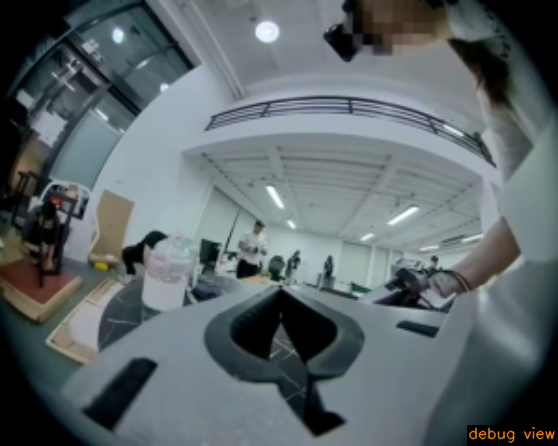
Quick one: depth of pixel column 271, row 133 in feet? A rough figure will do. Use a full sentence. Relative to the camera, pixel column 271, row 133 sits at a depth of 5 feet.
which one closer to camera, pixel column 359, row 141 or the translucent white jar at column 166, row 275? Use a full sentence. Of pixel column 359, row 141 and the translucent white jar at column 166, row 275, the camera is closer to the translucent white jar at column 166, row 275.
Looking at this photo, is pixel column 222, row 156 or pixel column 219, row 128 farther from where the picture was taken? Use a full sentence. Of pixel column 222, row 156 and pixel column 219, row 128, the camera is farther from pixel column 222, row 156.
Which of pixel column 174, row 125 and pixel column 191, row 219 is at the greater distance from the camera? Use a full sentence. Between pixel column 174, row 125 and pixel column 191, row 219, the object deeper in the scene is pixel column 191, row 219.
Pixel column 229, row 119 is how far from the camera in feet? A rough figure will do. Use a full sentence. The image puts pixel column 229, row 119 at a depth of 8 feet.
